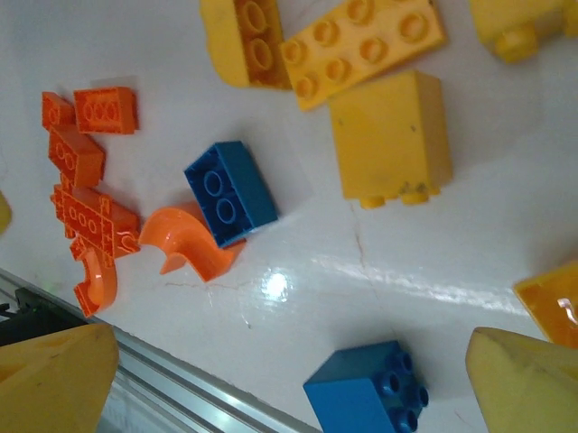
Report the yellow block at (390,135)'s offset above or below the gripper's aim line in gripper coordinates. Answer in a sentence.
Shift 4.4 cm up.
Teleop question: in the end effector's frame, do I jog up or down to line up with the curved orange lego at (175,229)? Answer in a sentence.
Move down.
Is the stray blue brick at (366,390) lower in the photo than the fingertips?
Yes.
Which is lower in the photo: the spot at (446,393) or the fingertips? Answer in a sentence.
The spot at (446,393) is lower in the photo.
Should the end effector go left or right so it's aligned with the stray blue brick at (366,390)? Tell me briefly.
Confirmed: right.
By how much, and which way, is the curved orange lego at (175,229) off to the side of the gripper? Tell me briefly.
7.6 cm to the left, roughly.
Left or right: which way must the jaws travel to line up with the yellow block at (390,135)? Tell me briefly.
Right, as far as I can tell.
